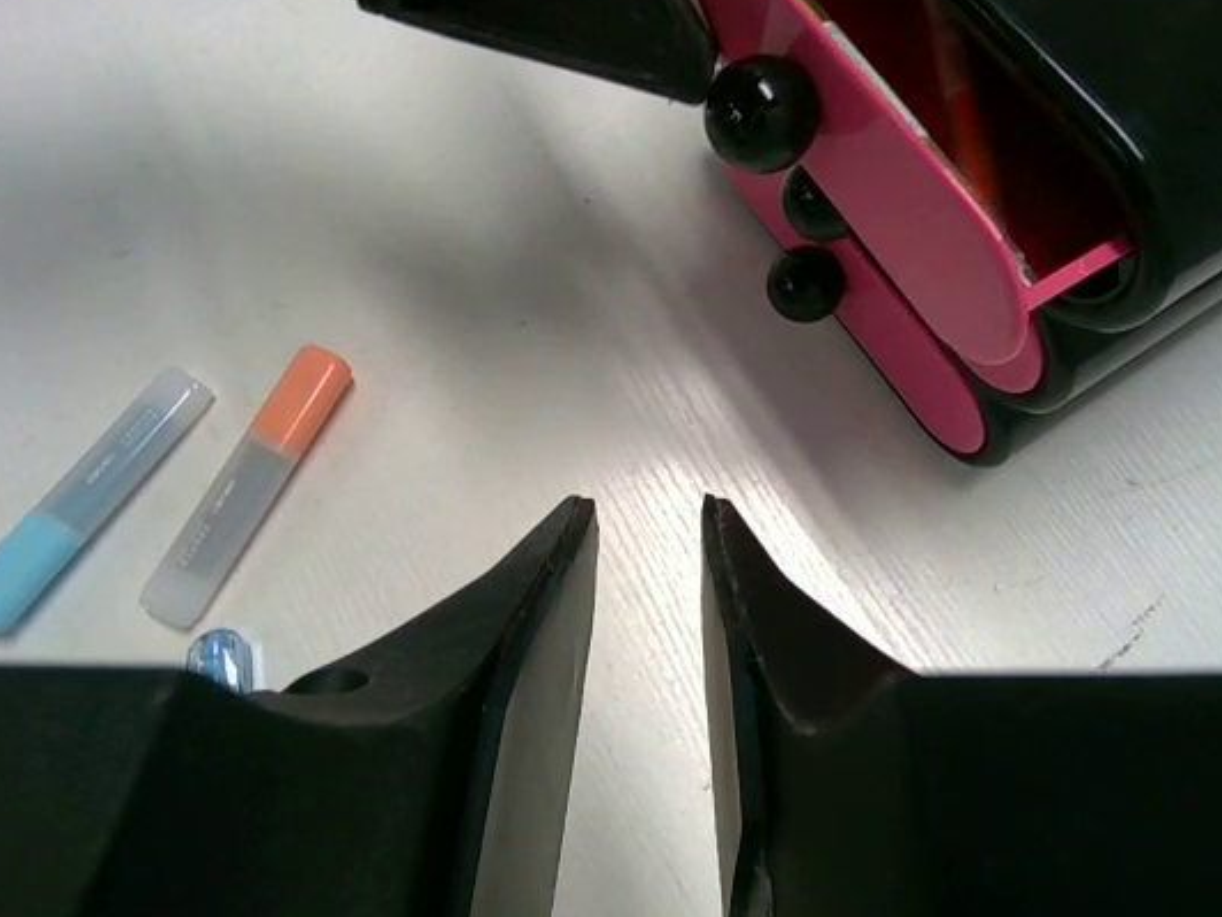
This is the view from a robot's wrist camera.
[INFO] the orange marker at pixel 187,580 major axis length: 0.118 metres
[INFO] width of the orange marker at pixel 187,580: 0.024 metres
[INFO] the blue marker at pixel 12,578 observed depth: 0.334 metres
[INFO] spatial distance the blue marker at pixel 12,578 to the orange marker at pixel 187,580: 0.065 metres
